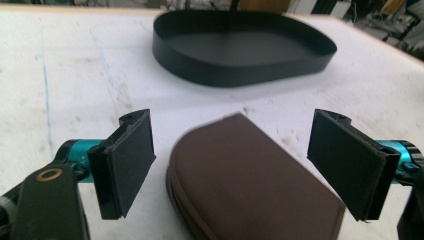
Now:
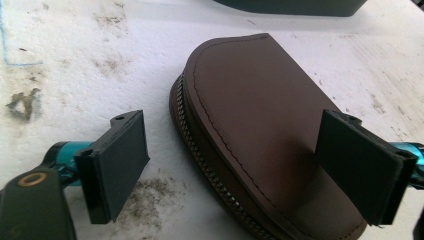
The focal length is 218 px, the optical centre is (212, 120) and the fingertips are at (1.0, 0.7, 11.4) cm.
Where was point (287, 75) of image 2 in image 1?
[260, 144]
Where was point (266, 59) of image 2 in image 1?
[241, 134]
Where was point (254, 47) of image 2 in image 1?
[228, 127]
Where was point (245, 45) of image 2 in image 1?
[220, 127]
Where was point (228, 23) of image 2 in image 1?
[213, 102]
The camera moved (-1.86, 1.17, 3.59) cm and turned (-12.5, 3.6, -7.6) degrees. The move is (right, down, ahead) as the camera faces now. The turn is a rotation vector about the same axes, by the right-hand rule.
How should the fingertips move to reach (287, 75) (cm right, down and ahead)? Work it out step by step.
Same point in image 1: (260, 144)
Lens distortion: small
With the camera's turn undone = (260, 144) rotated by (12.5, -3.6, 7.6) degrees = (245, 102)
Disparity in x = 245 - 287 = -42 px
Pixels from centre = 245 - 212 = 33 px
Depth = (focal length × move right - pixels from centre × move ahead) / disparity = (218 × (-1.86) - 33 × 3.59) / (-42) = (-405.48 - 118.47) / (-42) = -523.95 / (-42) = 12.5 cm
Right of the camera = (x - centre x) × depth / focal length = (287 - 212) × 12.5 / 218 = 4.3 cm
Down from the camera = (y - centre y) × depth / focal length = (75 - 120) × 12.5 / 218 = -2.6 cm
From the fingertips = (right, down, depth) - fingertips = (4.3, -2.6, 12.5) - (1.0, 0.7, 11.4) = (3.3, -3.3, 1.1) cm
Between the fingers? no
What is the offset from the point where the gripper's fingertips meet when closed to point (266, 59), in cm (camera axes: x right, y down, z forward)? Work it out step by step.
Same point in image 1: (241, 134)
Lens distortion: small
With the camera's turn undone = (241, 134) rotated by (12.5, -3.6, 7.6) degrees = (228, 89)
Disparity in x = 228 - 266 = -38 px
Pixels from centre = 228 - 212 = 16 px
Depth = (focal length × move right - pixels from centre × move ahead) / disparity = (218 × (-1.86) - 16 × 3.59) / (-38) = (-405.48 - 57.44) / (-38) = -462.92 / (-38) = 12.2 cm
Right of the camera = (x - centre x) × depth / focal length = (266 - 212) × 12.2 / 218 = 3.0 cm
Down from the camera = (y - centre y) × depth / focal length = (59 - 120) × 12.2 / 218 = -3.4 cm
From the fingertips = (right, down, depth) - fingertips = (3.0, -3.4, 12.2) - (1.0, 0.7, 11.4) = (2.0, -4.1, 0.8) cm
Between the fingers? no
